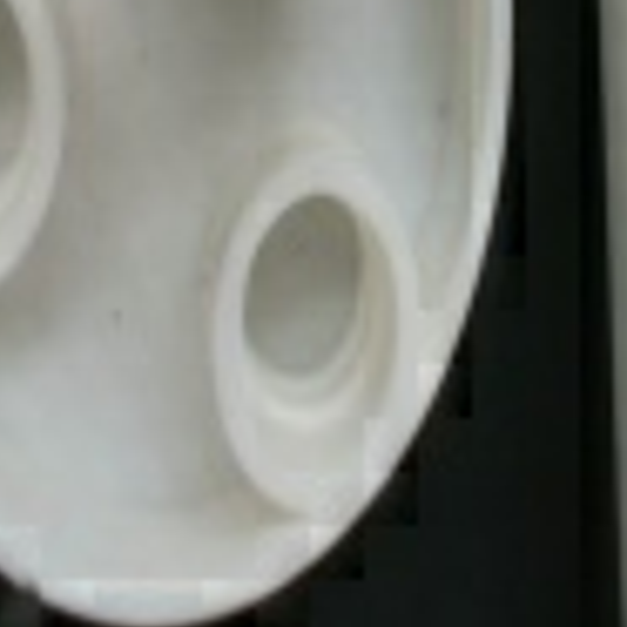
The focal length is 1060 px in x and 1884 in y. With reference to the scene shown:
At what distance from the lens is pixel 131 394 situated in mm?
179

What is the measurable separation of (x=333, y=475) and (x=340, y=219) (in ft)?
0.09

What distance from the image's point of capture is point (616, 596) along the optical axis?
0.22 meters

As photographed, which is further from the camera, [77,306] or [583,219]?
[583,219]

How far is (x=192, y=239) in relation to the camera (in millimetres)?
179

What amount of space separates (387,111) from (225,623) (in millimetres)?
63

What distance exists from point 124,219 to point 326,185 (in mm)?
34

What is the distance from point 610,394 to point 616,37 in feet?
0.14

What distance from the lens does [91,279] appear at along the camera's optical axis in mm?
177

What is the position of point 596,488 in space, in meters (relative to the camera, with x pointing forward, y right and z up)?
(0.213, 0.057, -0.020)

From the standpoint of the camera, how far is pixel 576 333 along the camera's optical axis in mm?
207

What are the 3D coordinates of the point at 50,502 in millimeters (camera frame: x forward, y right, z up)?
(172, -40, -16)

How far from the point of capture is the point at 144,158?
6.97 inches

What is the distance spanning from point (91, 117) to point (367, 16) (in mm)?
46

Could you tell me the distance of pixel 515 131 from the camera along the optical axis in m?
0.20

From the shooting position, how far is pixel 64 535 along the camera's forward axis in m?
0.17

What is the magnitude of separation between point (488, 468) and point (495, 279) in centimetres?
2.1

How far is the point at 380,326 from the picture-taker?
0.577ft

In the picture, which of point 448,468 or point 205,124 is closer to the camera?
point 205,124

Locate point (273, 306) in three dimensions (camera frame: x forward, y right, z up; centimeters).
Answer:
(18.1, -0.7, 0.1)

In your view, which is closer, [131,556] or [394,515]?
[131,556]
